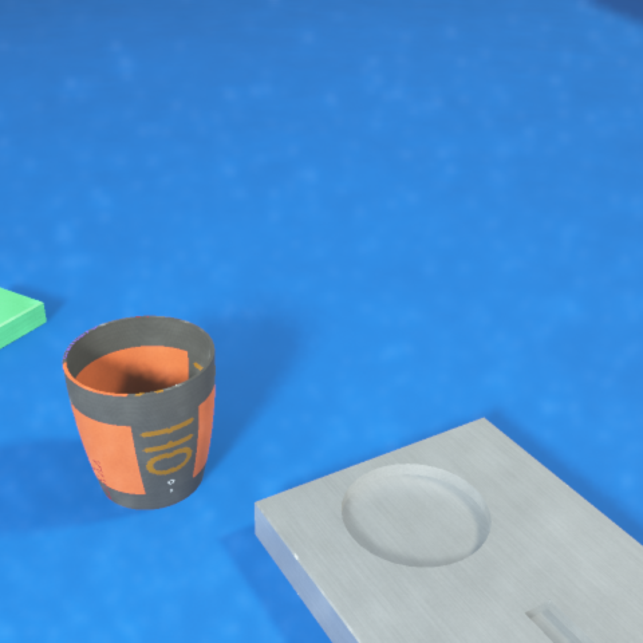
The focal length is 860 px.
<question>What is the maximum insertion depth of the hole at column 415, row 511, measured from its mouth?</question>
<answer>4 mm.</answer>
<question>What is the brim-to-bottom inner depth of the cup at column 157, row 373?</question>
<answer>41 mm.</answer>
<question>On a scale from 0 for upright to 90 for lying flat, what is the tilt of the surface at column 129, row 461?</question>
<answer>7°.</answer>
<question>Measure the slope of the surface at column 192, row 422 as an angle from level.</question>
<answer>85°.</answer>
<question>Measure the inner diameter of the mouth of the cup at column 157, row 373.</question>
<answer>45 mm.</answer>
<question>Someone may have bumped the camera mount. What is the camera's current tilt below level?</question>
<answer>30°.</answer>
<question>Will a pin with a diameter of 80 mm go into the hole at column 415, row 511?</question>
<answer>No.</answer>
